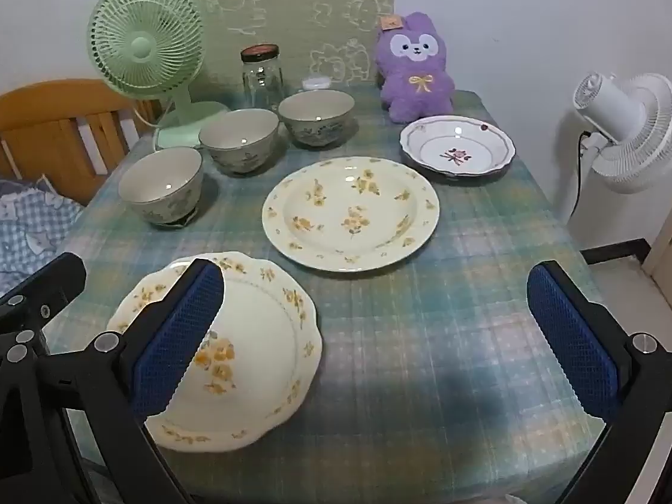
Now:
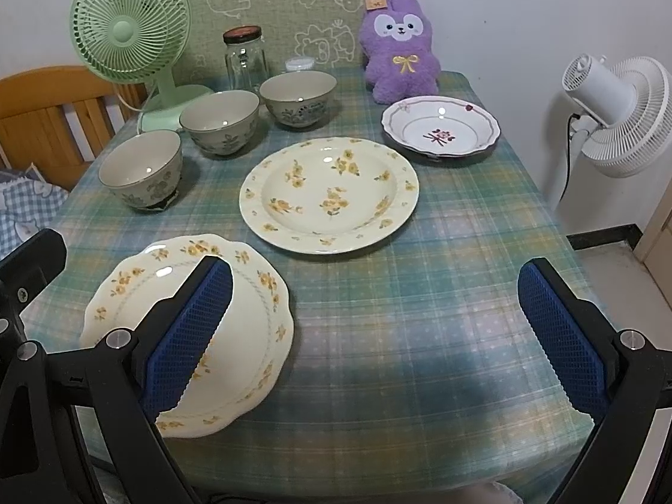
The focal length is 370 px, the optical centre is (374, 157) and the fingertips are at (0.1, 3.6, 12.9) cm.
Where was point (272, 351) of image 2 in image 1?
[300, 367]
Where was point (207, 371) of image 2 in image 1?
[233, 386]
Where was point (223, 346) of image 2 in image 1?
[249, 362]
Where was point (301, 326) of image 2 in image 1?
[326, 342]
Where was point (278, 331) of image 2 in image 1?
[306, 347]
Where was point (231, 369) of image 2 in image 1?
[258, 384]
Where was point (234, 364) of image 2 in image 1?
[261, 379]
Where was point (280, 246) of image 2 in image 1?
[305, 263]
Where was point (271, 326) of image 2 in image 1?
[298, 343]
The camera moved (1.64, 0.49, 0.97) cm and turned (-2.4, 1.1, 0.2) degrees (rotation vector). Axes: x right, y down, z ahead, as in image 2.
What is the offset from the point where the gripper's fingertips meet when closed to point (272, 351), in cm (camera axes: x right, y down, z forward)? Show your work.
In image 1: (300, 367)
Lens distortion: too large to triangulate
Estimated depth ≈ 26.1 cm
Right of the camera ≈ -8.2 cm
Down from the camera ≈ 15.7 cm
Offset = (right, down, depth) - fingertips = (-8.2, 15.7, 26.1) - (0.1, 3.6, 12.9) = (-8.3, 12.1, 13.2) cm
Between the fingers? no
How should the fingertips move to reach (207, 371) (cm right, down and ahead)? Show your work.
In image 1: (233, 386)
Lens distortion: too large to triangulate
Estimated depth ≈ 25.5 cm
Right of the camera ≈ -14.3 cm
Down from the camera ≈ 18.4 cm
Offset = (right, down, depth) - fingertips = (-14.3, 18.4, 25.5) - (0.1, 3.6, 12.9) = (-14.4, 14.8, 12.6) cm
Between the fingers? no
